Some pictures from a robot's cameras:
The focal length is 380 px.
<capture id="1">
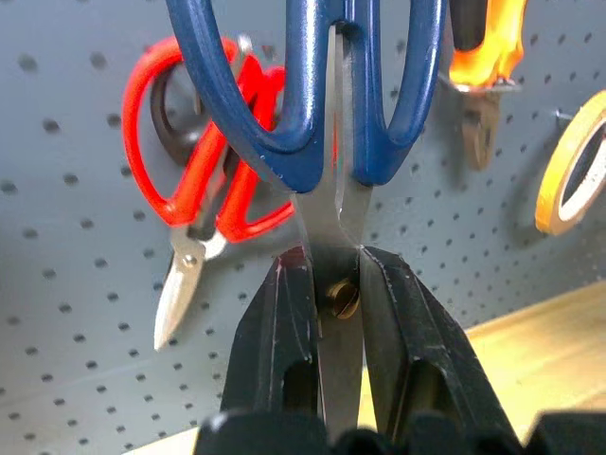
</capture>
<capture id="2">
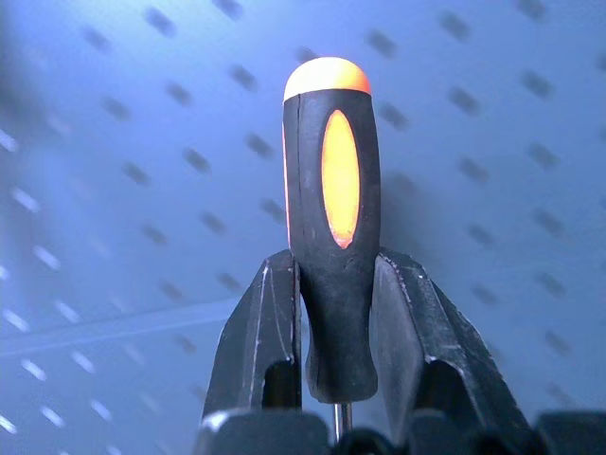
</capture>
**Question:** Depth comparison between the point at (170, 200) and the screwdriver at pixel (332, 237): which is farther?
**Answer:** point at (170, 200)

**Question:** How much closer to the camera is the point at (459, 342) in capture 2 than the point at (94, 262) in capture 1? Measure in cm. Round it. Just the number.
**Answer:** 13

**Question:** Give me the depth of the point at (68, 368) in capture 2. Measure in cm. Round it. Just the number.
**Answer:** 20

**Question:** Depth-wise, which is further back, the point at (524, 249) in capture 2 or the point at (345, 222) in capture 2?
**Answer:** point at (524, 249) in capture 2

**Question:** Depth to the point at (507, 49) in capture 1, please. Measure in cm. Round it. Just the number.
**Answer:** 19

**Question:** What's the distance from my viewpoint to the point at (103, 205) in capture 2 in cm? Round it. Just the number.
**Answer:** 18

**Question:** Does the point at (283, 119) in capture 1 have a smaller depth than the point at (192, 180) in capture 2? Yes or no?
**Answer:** yes

